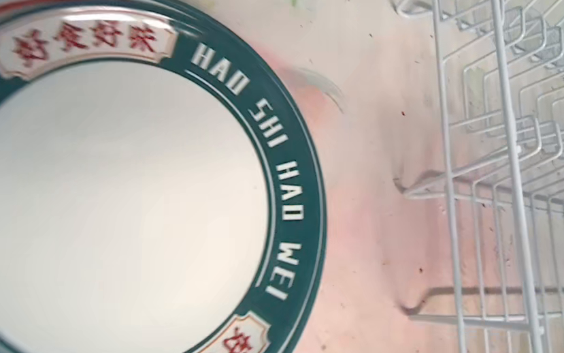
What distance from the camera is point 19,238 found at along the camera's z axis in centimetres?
21.3

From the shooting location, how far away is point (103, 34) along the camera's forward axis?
230 mm

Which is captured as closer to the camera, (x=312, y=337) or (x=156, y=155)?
(x=156, y=155)

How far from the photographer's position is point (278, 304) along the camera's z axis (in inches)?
9.70

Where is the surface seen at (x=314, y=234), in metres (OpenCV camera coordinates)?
(0.020, 0.030, 0.258)

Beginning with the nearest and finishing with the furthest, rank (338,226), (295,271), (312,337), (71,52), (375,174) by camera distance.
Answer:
(71,52), (295,271), (312,337), (338,226), (375,174)

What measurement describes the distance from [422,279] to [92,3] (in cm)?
26.4

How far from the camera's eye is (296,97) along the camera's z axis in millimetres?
310

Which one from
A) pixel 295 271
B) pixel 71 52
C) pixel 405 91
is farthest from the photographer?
pixel 405 91

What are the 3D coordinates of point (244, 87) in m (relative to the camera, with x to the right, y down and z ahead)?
(-0.019, -0.046, 0.258)

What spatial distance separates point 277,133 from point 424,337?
0.578 ft

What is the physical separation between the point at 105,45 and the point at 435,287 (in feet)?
0.865

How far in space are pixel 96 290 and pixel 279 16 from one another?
19.4 centimetres

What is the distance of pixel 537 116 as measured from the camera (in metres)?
0.444

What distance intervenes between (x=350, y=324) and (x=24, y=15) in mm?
236

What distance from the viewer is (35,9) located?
0.701 ft

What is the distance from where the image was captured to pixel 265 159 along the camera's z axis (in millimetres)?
261

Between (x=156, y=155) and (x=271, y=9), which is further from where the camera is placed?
(x=271, y=9)

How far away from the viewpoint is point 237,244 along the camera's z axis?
0.252 m

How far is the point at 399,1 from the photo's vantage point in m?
0.375

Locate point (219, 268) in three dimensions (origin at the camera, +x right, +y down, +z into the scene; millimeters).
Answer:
(-30, 43, 247)

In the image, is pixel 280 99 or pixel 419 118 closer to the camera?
pixel 280 99

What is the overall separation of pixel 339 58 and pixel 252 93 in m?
0.102
